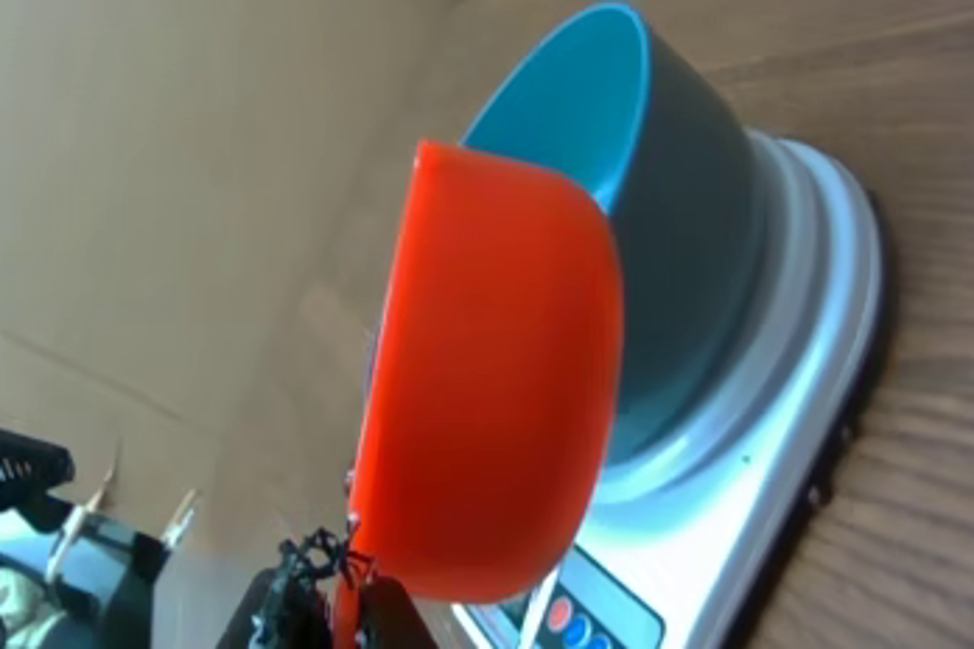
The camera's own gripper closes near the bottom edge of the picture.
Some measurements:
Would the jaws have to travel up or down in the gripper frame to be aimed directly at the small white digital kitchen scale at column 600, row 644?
down

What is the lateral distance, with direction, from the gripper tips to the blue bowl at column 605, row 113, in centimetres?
right 9.5 cm

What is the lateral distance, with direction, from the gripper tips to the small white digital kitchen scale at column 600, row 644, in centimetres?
right 7.8 cm

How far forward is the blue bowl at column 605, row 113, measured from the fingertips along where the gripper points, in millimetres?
273 mm

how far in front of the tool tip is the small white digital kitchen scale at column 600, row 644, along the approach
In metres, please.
0.144 m

